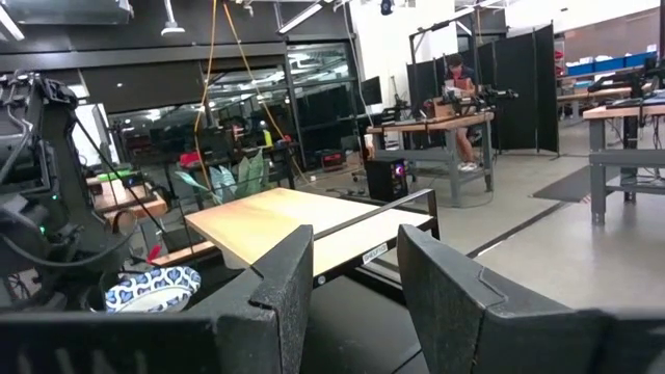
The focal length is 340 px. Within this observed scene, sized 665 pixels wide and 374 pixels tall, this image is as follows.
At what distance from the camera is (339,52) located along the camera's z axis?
4.97m

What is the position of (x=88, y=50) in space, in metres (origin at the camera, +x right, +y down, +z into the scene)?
(-2.855, -1.623, 3.966)

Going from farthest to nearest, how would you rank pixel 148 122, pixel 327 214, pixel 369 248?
pixel 148 122 > pixel 327 214 > pixel 369 248

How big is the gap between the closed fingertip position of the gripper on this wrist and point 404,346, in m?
0.35

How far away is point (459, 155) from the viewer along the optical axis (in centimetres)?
335.8

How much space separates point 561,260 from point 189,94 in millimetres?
4307

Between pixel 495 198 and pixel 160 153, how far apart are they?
392.0cm

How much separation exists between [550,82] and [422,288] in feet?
15.95

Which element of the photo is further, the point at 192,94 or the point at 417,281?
the point at 192,94

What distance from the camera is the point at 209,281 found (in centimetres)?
68.1

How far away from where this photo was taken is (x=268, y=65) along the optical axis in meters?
4.67

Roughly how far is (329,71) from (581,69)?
3203mm

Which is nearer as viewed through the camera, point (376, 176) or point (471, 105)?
point (471, 105)

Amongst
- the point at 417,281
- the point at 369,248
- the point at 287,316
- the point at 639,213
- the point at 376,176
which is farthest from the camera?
the point at 376,176

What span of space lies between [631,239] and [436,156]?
1517mm

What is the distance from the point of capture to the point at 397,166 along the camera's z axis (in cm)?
352.4

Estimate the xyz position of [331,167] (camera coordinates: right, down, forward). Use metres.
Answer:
(0.020, -0.295, 5.026)

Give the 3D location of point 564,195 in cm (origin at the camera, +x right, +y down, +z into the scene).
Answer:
(203.4, 7.0, 292.2)

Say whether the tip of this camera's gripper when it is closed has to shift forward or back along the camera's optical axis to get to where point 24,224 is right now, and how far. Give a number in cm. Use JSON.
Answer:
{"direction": "forward", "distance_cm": 23.9}

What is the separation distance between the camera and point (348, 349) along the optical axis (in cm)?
41.4

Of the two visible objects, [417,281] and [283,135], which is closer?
[417,281]

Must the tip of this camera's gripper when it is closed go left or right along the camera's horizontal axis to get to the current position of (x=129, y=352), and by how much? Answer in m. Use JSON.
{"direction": "left", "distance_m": 0.032}

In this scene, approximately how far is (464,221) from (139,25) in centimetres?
432.8

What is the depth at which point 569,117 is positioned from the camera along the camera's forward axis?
454.9 centimetres

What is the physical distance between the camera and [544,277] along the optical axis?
5.910 feet

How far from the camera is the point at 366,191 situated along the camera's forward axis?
12.997 feet

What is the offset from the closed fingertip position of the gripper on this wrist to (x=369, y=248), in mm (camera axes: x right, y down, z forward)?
(29, 43, 236)
